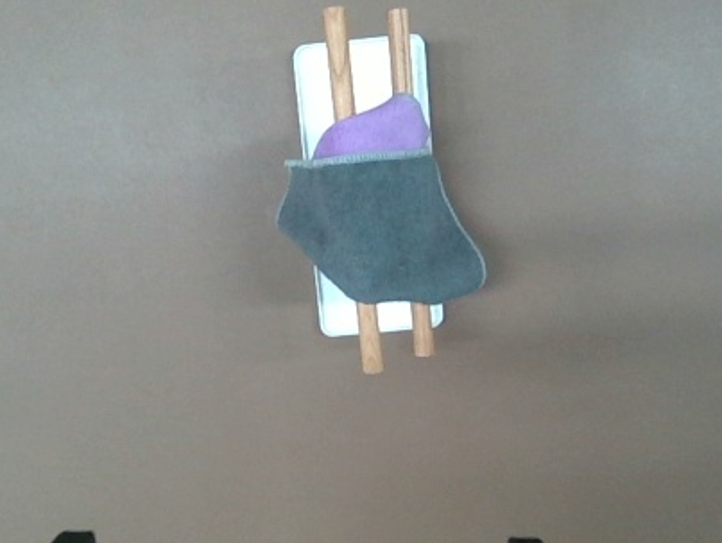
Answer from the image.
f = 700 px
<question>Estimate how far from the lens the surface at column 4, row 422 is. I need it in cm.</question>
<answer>61.5 cm</answer>
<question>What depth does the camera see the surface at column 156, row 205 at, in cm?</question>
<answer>59.3 cm</answer>
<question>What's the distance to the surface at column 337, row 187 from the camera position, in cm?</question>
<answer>45.6 cm</answer>
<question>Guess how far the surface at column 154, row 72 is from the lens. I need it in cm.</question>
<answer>57.9 cm</answer>
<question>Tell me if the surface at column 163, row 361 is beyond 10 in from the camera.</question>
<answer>Yes</answer>
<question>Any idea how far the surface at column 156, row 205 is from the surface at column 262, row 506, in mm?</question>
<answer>289 mm</answer>
